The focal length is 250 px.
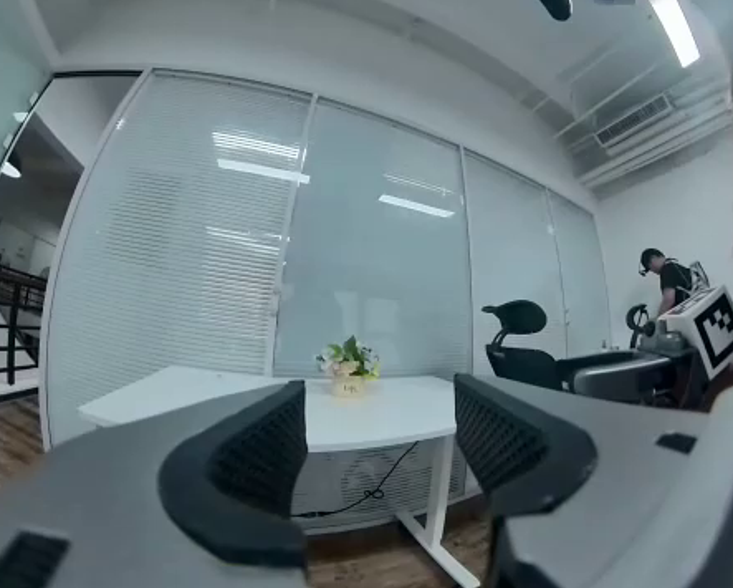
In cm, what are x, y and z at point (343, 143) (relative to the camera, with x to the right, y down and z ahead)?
(-13.6, -83.1, 122.3)

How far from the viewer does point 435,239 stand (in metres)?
1.353

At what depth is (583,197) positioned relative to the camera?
7.014ft

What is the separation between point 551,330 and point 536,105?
242.8cm

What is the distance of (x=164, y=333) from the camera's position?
0.870m

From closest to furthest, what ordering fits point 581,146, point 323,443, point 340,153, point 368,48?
1. point 323,443
2. point 340,153
3. point 368,48
4. point 581,146

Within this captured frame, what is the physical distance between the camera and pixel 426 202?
4.463 feet

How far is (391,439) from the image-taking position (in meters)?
0.522

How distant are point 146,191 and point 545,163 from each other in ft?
10.154

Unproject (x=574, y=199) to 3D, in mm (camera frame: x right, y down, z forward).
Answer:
(2225, -926, 2039)

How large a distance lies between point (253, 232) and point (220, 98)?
833 mm

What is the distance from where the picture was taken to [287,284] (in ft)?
3.513

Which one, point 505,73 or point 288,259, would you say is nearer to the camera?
point 288,259

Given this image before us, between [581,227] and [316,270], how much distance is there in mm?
2696

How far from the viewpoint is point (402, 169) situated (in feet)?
4.379

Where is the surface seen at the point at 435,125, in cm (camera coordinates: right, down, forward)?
(48.2, -115.7, 143.9)

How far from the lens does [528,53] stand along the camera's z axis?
133.5cm

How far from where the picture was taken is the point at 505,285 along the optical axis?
1498 millimetres

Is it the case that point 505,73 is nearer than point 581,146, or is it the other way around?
point 505,73

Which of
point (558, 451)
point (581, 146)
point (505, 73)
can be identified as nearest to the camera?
point (558, 451)

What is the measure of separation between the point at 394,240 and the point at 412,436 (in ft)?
3.085

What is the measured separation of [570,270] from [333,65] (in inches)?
98.68

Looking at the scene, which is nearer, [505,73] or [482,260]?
[482,260]
